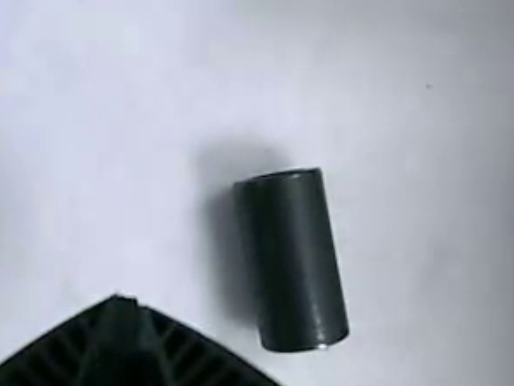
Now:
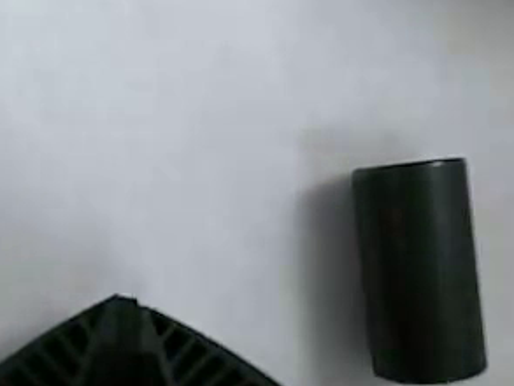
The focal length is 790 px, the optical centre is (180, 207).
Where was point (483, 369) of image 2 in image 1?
[345, 335]
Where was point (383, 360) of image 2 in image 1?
[267, 335]
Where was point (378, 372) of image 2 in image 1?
[264, 345]
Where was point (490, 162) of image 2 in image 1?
[347, 164]
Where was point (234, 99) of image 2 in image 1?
[134, 129]
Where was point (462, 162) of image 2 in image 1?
[318, 172]
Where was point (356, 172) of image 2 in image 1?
[236, 184]
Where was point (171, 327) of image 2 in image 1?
on the gripper
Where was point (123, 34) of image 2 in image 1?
[38, 82]
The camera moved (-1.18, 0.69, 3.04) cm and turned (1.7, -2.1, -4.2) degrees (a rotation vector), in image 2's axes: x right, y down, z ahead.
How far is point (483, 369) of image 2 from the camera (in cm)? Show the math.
In image 1: (345, 335)
Lens distortion: small
Without the rotation = (345, 335) rotated by (-1.7, 2.1, 4.2) degrees = (366, 373)
Disparity in x = 366 - 483 = -117 px
Pixels from centre = 366 - 180 = 186 px
Depth = (focal length * move right - pixels from centre * move ahead) / disparity = (790 * (-1.18) - 186 * 3.04) / (-117) = (-932.2 - 565.44) / (-117) = -1497.64 / (-117) = 12.8 cm
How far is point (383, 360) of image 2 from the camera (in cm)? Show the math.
In image 1: (267, 335)
Lens distortion: small
Without the rotation = (267, 335) rotated by (-1.7, 2.1, 4.2) degrees = (286, 367)
Disparity in x = 286 - 383 = -97 px
Pixels from centre = 286 - 180 = 106 px
Depth = (focal length * move right - pixels from centre * move ahead) / disparity = (790 * (-1.18) - 106 * 3.04) / (-97) = (-932.2 - 322.24) / (-97) = -1254.44 / (-97) = 12.9 cm
